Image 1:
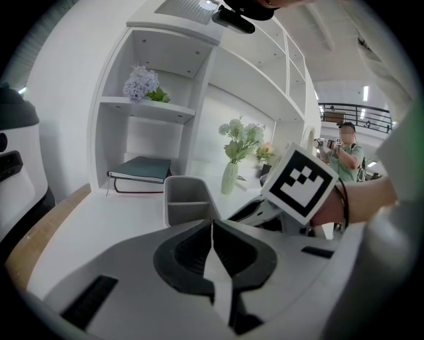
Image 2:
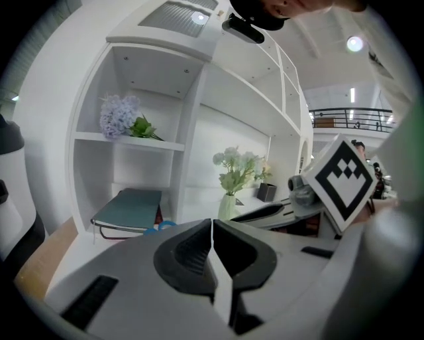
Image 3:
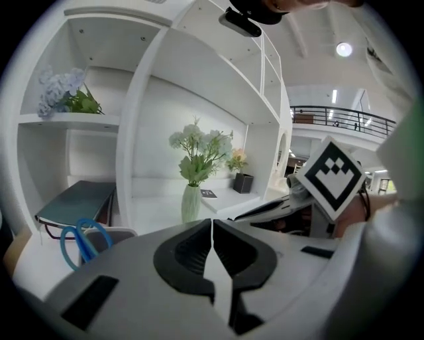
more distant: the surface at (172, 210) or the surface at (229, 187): surface at (229, 187)
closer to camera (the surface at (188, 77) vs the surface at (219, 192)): surface at (188, 77)
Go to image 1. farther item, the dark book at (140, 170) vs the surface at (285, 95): surface at (285, 95)
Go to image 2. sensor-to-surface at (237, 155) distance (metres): 0.290
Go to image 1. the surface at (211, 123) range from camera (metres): 0.518
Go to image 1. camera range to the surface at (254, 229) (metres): 0.075
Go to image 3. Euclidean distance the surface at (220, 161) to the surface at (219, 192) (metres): 0.316
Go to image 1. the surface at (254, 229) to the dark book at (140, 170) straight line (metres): 0.300
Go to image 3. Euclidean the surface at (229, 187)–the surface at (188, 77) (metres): 0.669
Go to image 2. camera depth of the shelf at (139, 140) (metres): 0.171
